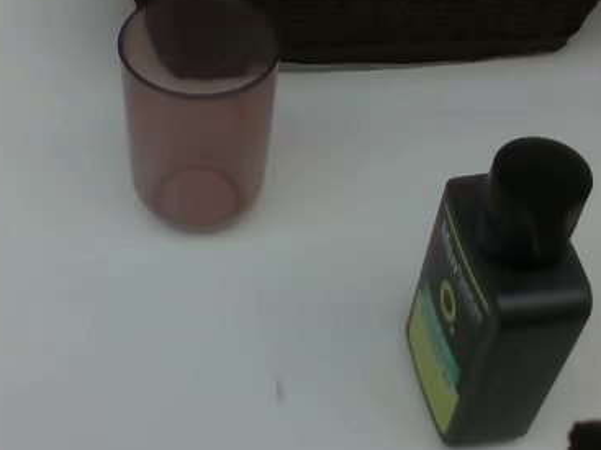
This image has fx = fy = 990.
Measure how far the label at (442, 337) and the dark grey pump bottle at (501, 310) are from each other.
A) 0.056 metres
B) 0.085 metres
A)
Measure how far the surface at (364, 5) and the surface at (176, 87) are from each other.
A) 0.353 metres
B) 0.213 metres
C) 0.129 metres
C)
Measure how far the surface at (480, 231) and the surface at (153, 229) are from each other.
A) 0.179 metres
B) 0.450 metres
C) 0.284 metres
A)
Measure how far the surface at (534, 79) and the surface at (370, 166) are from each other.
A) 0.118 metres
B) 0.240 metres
A)
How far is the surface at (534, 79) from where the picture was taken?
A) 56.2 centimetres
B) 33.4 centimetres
A)
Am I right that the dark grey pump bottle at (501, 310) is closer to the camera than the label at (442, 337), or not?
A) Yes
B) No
A)
